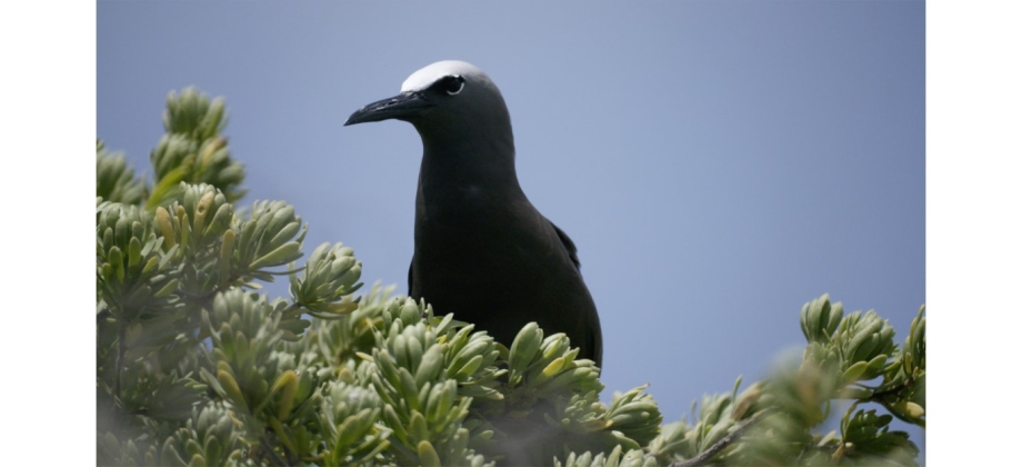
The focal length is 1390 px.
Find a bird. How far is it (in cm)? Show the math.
Location: (482, 216)
Edge pixels: (416, 71), (598, 365)
Apparent size = √((598 - 416)² + (365 - 71)²) = 346 px
True size ≈ 17.0 cm
Depth = focal length × true size / apparent size = 1390 × 17.0 / 346 = 68.3 cm
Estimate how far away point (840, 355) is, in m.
0.530
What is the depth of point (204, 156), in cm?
64.1
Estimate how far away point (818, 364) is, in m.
0.528
